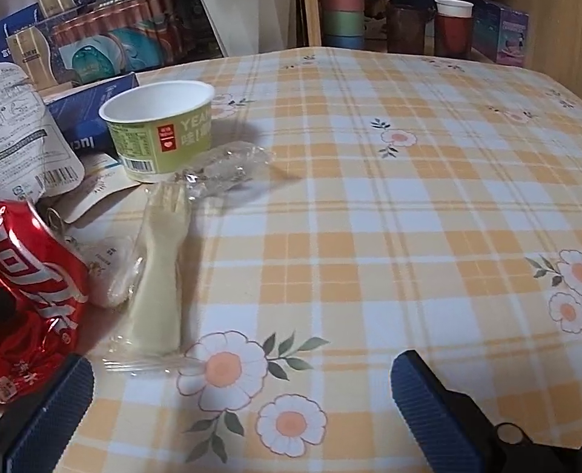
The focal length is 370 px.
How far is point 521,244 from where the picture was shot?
0.644 feet

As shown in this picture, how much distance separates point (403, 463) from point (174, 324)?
0.372ft

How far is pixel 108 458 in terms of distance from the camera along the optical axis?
0.384 feet

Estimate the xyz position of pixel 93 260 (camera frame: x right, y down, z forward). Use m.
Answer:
(-0.107, 0.012, 0.183)

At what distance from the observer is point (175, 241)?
19.0 centimetres

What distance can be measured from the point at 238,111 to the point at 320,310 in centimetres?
24.1

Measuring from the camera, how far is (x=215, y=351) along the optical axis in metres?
0.16

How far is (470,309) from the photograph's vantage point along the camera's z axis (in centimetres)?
16.6

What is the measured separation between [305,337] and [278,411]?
0.121 feet

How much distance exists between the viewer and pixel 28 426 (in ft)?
0.20

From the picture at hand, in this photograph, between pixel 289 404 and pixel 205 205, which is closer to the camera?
pixel 289 404

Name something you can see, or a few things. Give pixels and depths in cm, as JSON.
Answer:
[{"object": "checked tablecloth", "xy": [424, 228], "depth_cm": 21.0}, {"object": "pale wrapped fork", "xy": [160, 264], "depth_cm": 17.8}]

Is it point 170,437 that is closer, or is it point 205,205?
point 170,437

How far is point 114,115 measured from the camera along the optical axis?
0.24 metres

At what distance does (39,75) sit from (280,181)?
784 millimetres

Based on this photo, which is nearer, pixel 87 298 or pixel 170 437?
pixel 170 437

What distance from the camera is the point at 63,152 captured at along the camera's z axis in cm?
23.5

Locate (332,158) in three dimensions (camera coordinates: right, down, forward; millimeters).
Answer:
(31, -57, 270)
